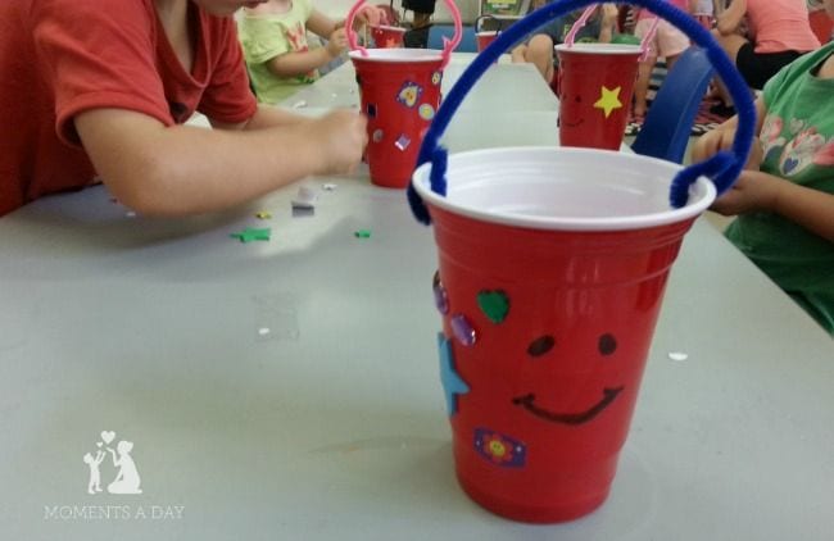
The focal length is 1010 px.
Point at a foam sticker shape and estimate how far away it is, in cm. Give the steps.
Position in the image: (449, 376)
Endpoints: (442, 332), (456, 412)
Size in the image = √((456 - 442)² + (412 - 332)²) = 81 px
Physical size ≈ 2.8 cm
Distance from the camera = focal length · physical size / size in the image = 1010 · 2.8 / 81 = 34.9 cm
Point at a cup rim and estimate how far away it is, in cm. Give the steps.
Position in the image: (569, 223)
Endpoints: (415, 187), (712, 200)
Size in the image = √((712 - 415)² + (200 - 187)²) = 297 px
Physical size ≈ 9.0 cm
Distance from the camera = focal length · physical size / size in the image = 1010 · 9.0 / 297 = 30.6 cm
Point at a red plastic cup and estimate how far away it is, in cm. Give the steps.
Position in the image: (548, 314)
Endpoints: (522, 519), (569, 150)
Size in the image = √((569 - 522)² + (519 - 150)²) = 372 px
Physical size ≈ 12.4 cm
Distance from the camera = focal length · physical size / size in the image = 1010 · 12.4 / 372 = 33.7 cm
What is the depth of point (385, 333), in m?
0.465
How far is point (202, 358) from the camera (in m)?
0.441
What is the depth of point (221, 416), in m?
0.399
